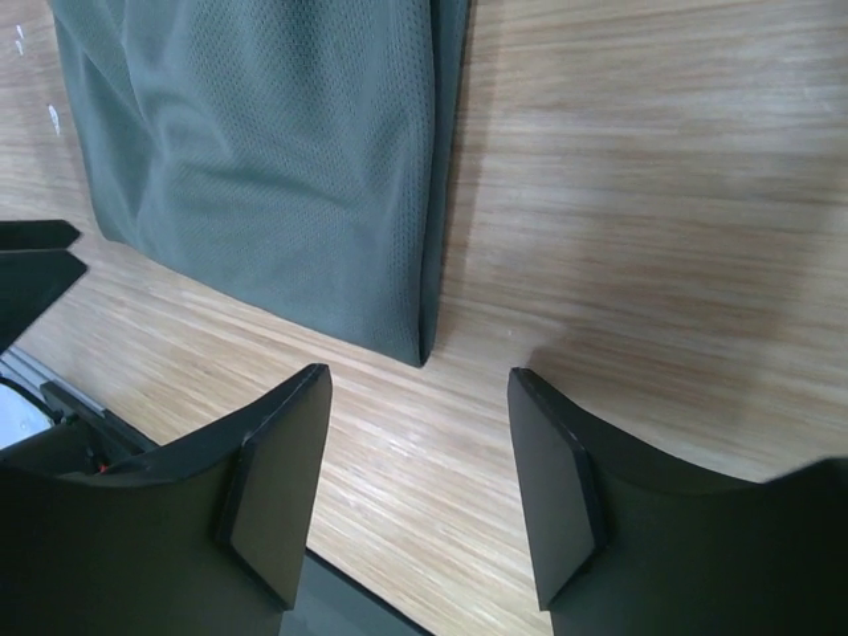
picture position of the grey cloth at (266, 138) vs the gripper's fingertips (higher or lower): higher
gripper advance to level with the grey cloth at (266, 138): 0.058 m
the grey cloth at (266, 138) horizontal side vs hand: left
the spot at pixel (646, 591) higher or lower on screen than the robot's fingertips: lower
